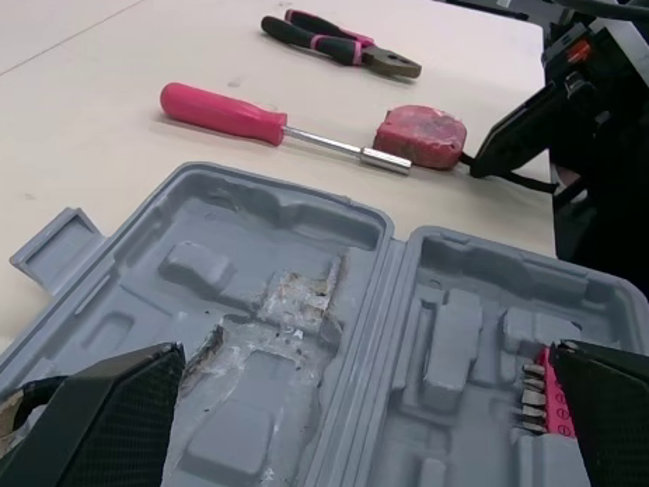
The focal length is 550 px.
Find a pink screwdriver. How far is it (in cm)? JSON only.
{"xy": [192, 105], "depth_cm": 36.4}
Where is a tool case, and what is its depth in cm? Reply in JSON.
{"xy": [348, 428], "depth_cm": 19.8}
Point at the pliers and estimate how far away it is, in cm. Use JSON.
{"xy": [302, 28], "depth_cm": 52.2}
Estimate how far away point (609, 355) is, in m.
0.09
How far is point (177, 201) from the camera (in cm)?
28.8
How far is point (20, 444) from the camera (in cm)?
6.4
